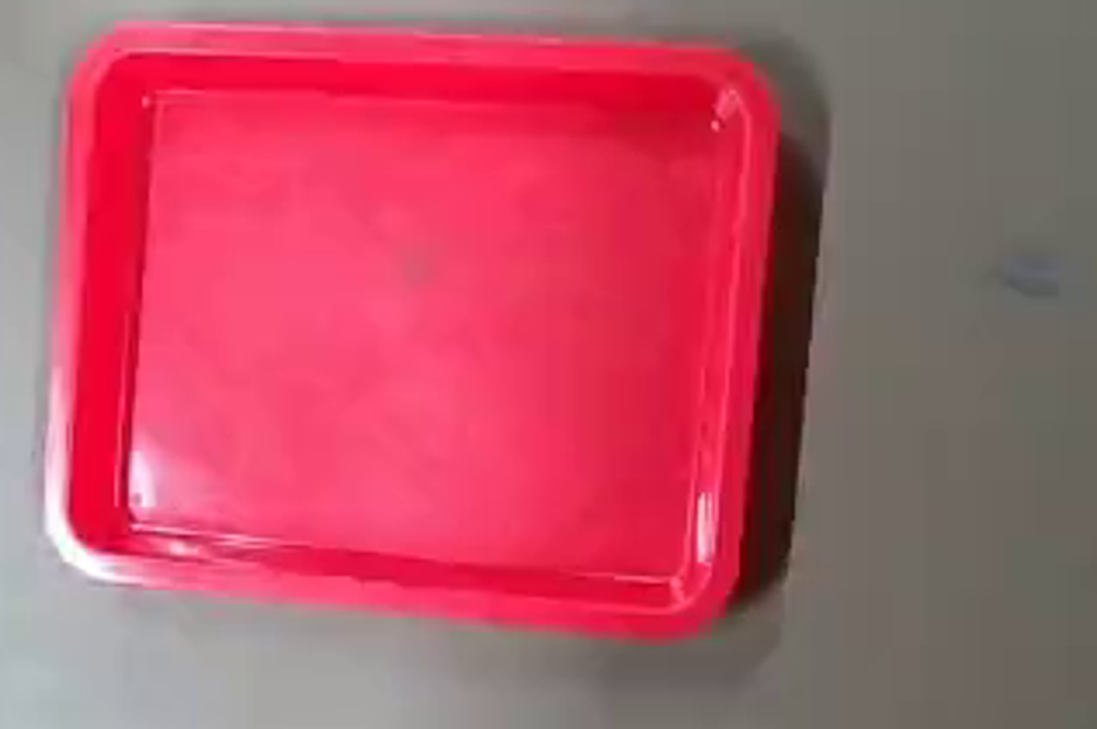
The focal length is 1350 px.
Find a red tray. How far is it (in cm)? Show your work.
Pixel: (407, 338)
Endpoints: (57, 298), (753, 347)
Apparent span = √((753 − 57)² + (347 − 298)²) = 698 px
Real span ≈ 32.9 cm
Distance from the camera = focal length × real span / apparent span = 1350 × 32.9 / 698 = 63.6 cm
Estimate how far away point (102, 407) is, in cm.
65.4
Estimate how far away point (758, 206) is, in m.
0.593
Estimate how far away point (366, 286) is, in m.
0.647
